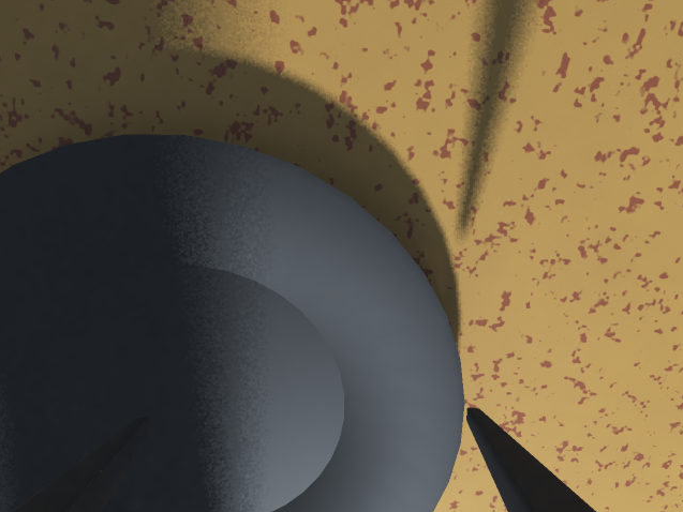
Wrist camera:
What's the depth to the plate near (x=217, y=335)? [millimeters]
137 mm
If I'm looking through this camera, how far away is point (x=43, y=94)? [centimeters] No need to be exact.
12 cm
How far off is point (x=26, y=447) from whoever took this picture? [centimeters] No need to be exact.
14 cm
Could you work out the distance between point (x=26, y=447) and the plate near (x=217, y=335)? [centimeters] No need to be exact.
9 cm
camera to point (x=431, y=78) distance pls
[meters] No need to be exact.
0.12 m
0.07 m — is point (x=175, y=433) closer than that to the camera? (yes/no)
no
